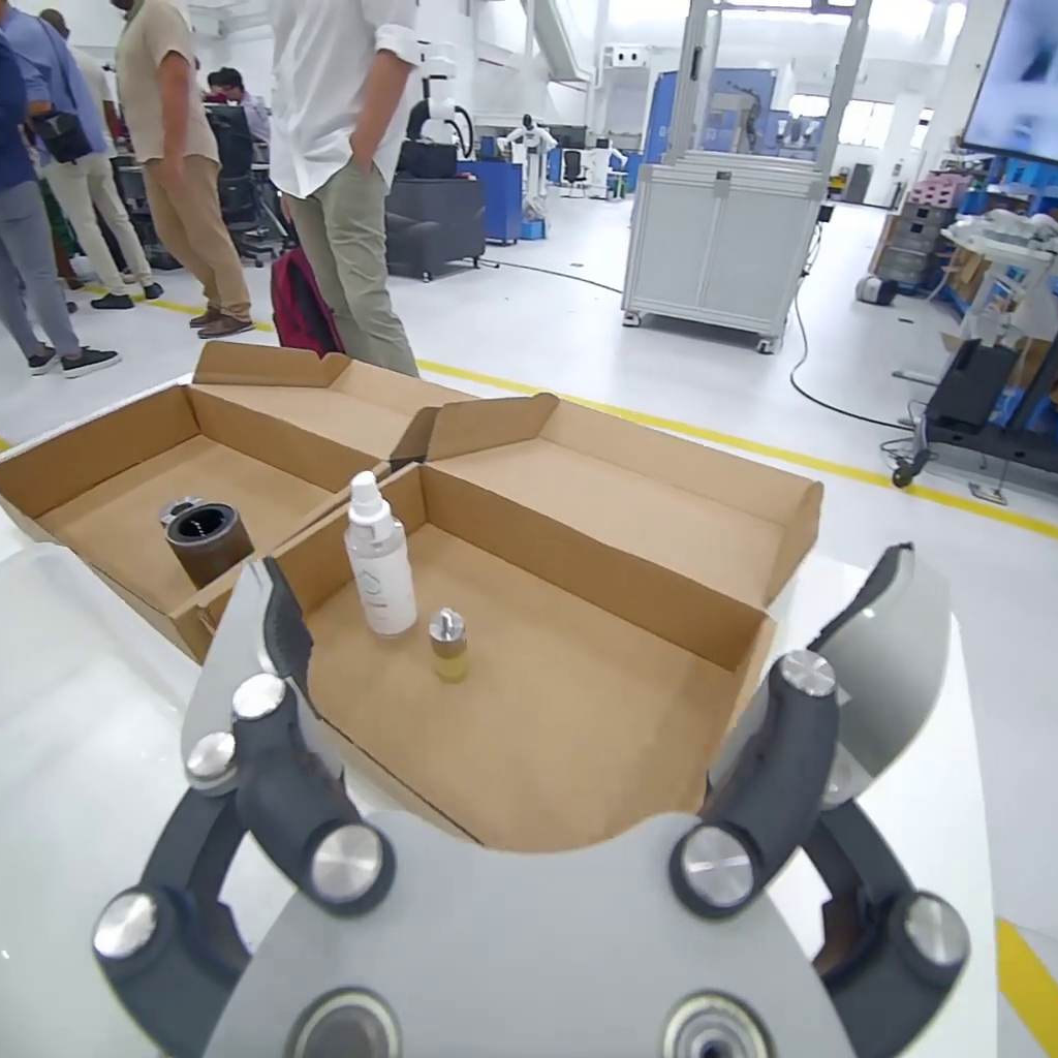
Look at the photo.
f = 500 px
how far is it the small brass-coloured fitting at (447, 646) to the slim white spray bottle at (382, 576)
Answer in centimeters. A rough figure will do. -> 7
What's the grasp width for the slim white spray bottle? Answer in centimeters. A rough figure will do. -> 4
